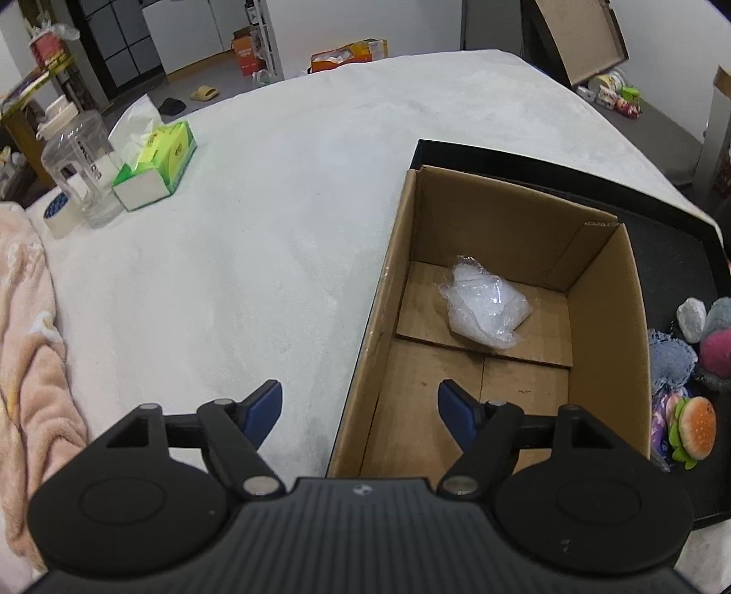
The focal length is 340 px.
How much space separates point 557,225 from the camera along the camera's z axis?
199mm

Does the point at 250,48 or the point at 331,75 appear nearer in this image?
the point at 331,75

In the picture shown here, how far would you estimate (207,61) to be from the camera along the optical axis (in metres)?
1.810

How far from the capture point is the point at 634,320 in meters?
0.149

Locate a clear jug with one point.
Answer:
(80, 165)

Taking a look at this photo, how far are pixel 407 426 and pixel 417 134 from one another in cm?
35.8

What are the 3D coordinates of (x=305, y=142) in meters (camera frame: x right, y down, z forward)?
(-0.072, -0.217, 0.414)

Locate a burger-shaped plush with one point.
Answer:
[695,425]

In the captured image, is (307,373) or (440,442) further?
(307,373)

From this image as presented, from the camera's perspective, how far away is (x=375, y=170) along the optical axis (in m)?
0.365

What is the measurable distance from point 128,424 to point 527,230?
0.242 meters

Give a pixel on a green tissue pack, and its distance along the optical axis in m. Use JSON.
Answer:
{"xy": [160, 165], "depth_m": 0.369}

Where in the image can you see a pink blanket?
[28,347]

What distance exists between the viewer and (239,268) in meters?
0.310

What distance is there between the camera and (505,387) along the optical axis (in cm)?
22.1

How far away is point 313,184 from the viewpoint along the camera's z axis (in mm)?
363

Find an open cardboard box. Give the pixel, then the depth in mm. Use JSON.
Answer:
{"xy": [603, 320], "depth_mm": 185}

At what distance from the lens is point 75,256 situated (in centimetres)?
37.3

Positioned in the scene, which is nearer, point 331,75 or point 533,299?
point 533,299

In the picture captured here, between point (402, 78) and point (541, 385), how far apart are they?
532 mm

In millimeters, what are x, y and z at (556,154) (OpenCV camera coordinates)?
(260, -200, 364)

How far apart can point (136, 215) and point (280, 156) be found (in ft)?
0.731
